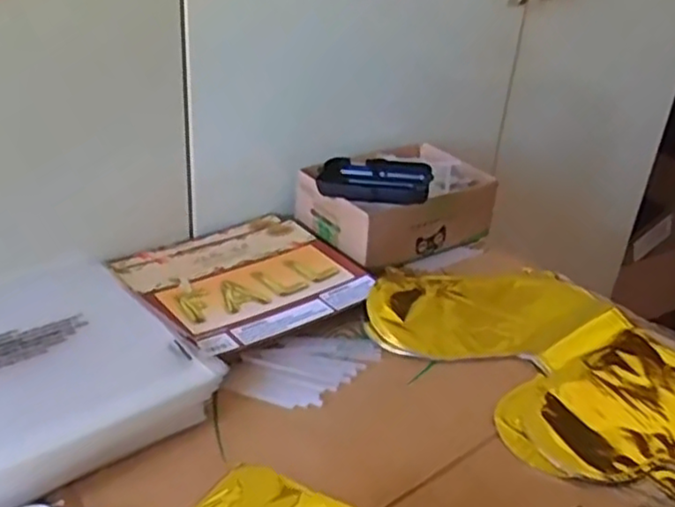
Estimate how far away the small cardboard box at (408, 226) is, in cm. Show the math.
Endpoints: (296, 218), (496, 178)
Physical size ≈ 22.0 cm
Size in pixels = √((496 − 296)² + (218 − 178)²) = 204 px
Focal length ≈ 700 px
Depth = focal length × physical size ÷ size in pixels = 700 × 22.0 ÷ 204 = 75.5 cm
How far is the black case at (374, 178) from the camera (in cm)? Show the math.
Endpoints: (317, 175), (429, 184)
Physical size ≈ 11.0 cm
Size in pixels = √((429 − 317)² + (184 − 175)²) = 112 px
Depth = focal length × physical size ÷ size in pixels = 700 × 11.0 ÷ 112 = 68.8 cm
